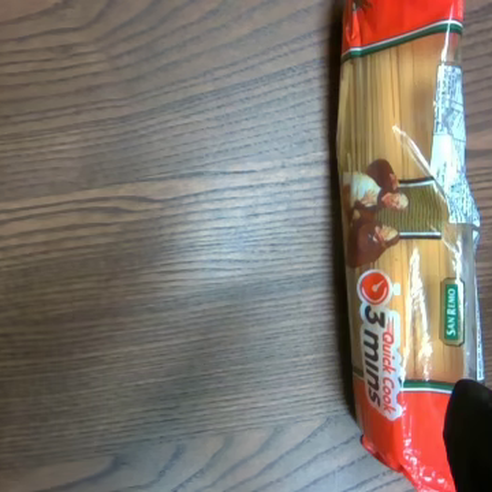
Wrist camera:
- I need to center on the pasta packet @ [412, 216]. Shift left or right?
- right
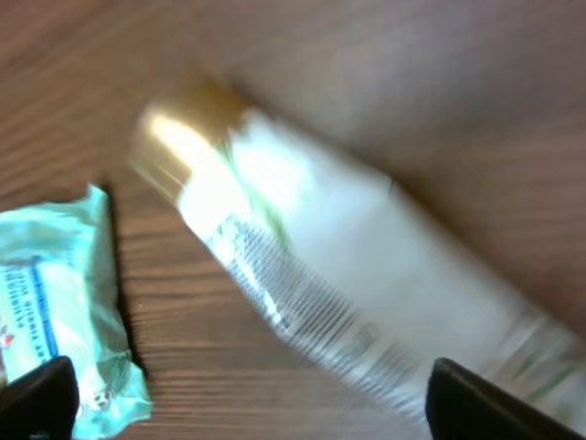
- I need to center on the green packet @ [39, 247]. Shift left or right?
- left
